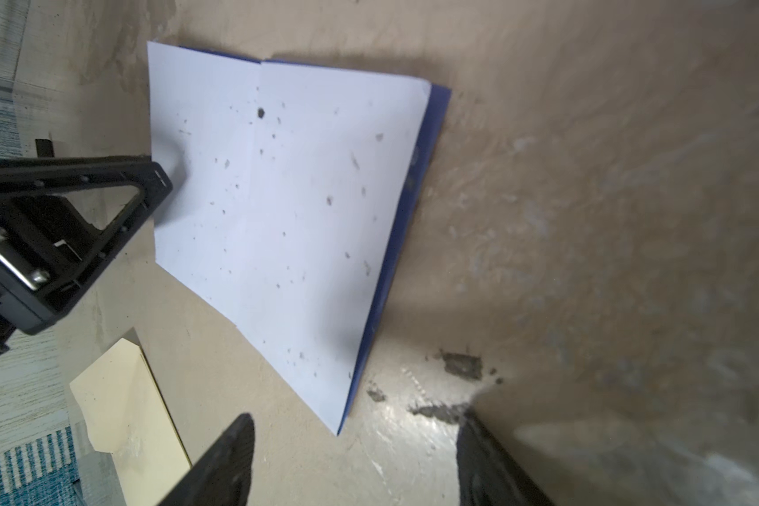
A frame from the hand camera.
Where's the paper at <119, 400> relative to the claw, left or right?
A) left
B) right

A)

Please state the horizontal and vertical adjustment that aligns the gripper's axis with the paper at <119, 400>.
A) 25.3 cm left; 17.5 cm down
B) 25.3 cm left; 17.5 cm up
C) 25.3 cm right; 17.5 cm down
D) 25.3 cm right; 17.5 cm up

A)

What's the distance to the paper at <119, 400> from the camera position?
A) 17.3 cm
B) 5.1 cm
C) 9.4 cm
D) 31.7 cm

D)

